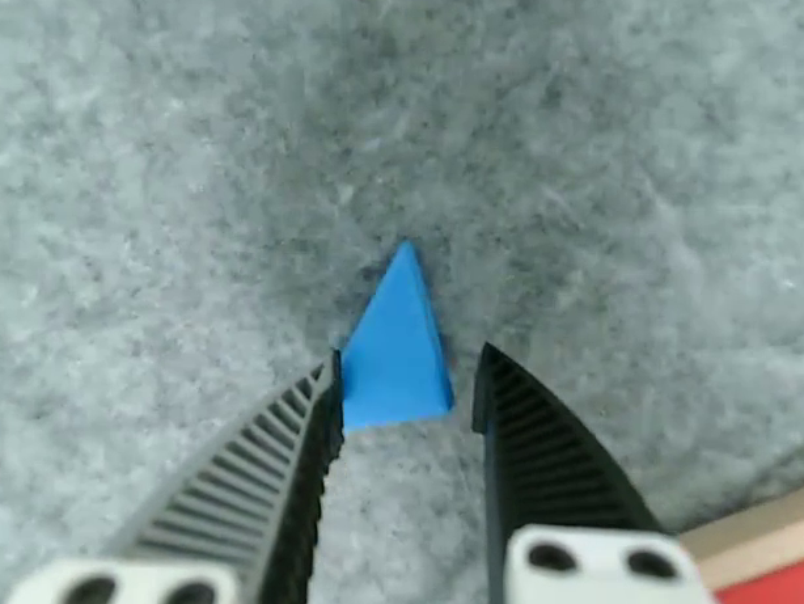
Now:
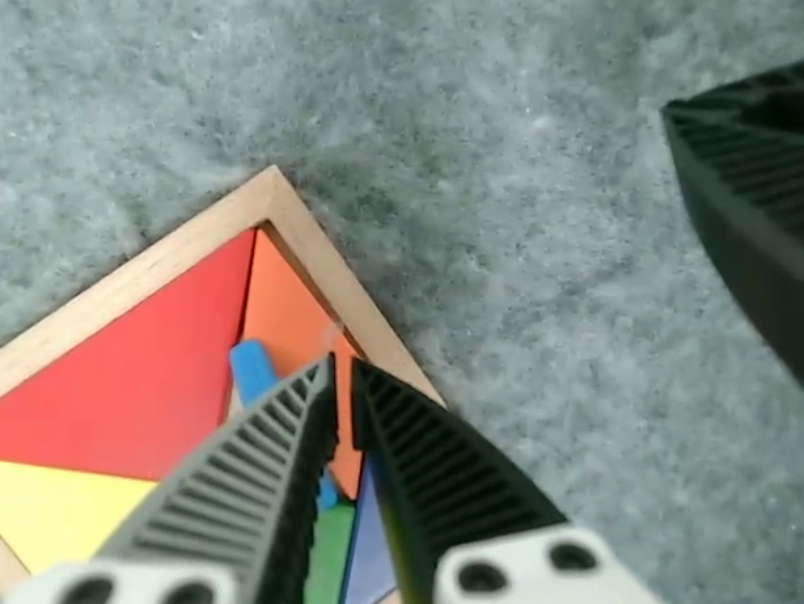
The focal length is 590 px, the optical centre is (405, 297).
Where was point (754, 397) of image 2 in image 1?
out of view
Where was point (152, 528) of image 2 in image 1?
on the gripper
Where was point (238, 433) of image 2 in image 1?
on the gripper
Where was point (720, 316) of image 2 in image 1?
out of view
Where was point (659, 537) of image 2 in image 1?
out of view
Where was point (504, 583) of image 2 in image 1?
on the gripper
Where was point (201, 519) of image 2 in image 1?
on the gripper
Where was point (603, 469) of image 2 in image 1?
out of view
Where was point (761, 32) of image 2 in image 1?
out of view
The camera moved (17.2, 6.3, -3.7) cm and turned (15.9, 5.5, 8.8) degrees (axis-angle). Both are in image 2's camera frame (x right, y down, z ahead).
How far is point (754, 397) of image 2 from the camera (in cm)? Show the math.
In image 1: out of view, so can't triangulate
Depth: about 18.1 cm
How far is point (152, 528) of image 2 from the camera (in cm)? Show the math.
In image 1: it moves with the camera, so can't triangulate
Depth: about 7.9 cm
